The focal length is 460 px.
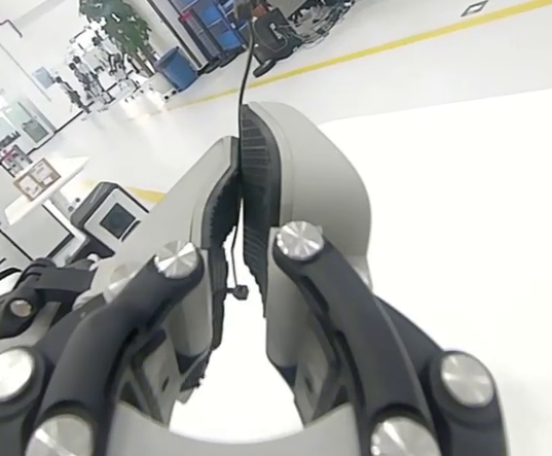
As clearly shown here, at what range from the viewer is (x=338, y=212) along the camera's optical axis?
0.12m

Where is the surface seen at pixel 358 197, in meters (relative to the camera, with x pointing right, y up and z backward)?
(0.020, 0.009, -0.117)

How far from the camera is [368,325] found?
0.292 feet

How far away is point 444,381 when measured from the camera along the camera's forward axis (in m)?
0.09

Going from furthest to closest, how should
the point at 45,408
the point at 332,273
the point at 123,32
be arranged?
the point at 123,32, the point at 332,273, the point at 45,408

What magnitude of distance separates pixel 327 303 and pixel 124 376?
3.8 centimetres

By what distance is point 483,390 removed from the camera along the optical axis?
0.09 metres

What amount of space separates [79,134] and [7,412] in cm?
691.0

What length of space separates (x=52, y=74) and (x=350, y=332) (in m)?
7.43

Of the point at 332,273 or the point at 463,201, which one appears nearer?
the point at 332,273

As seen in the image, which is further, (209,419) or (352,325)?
(209,419)

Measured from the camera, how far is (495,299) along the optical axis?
15.11 inches

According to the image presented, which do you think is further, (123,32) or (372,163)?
(123,32)

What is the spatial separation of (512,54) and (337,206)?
7.374ft

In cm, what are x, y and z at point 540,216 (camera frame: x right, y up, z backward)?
(21.8, 1.5, -40.5)

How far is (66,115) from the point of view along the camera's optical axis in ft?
21.60

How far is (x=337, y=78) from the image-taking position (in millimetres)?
3014

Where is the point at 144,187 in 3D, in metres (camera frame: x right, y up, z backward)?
(-1.070, 0.352, -3.636)

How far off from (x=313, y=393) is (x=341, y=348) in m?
0.02

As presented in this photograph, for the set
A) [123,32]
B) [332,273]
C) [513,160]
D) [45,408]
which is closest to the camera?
[45,408]

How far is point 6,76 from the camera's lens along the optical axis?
20.399ft

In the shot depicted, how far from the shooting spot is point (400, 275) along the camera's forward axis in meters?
0.46

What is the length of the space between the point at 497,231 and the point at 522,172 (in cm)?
7.3
